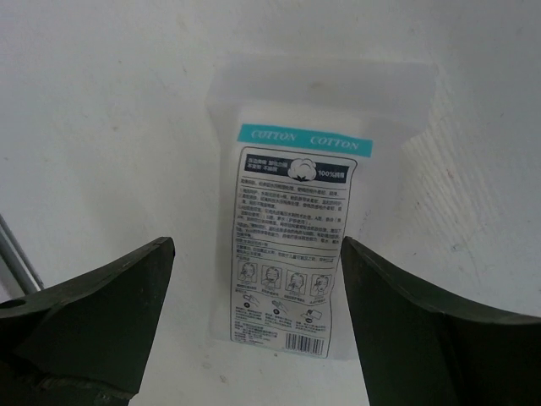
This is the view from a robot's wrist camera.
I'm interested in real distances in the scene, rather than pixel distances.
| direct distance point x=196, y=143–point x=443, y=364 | 0.176 meters |
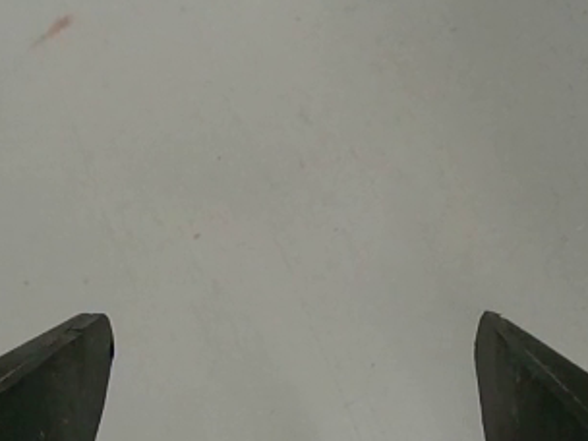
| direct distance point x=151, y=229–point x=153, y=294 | 0.035 meters |
